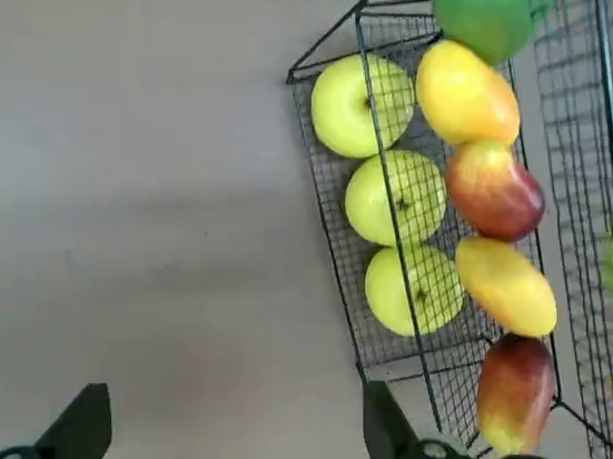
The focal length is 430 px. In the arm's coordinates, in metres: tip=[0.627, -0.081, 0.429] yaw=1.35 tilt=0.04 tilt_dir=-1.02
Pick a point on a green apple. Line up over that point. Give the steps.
Green apple: at (343, 120)
Going straight down, the gripper lands at: (268, 229)
Offset right in the picture ≈ 0.080 m
Offset up in the picture ≈ 0.128 m
Picture right, in the arm's axes = (cos(yaw), sin(yaw)) = (cos(1.35), sin(1.35)) = (0.219, 0.976)
Picture up, in the arm's axes = (-sin(yaw), cos(yaw)) = (-0.976, 0.219)
Move = offset right · picture right + offset up · picture up = 0.080 · (0.219, 0.976) + 0.128 · (-0.976, 0.219) = (-0.107, 0.106) m
Goal = tip + move = (0.627, -0.081) + (-0.107, 0.106) = (0.520, 0.025) m
Distance to move = √((-0.107)² + 0.106²) = 0.151 m
Lined up already (within 0.02 m)? 0.151 ≥ 0.02, so no
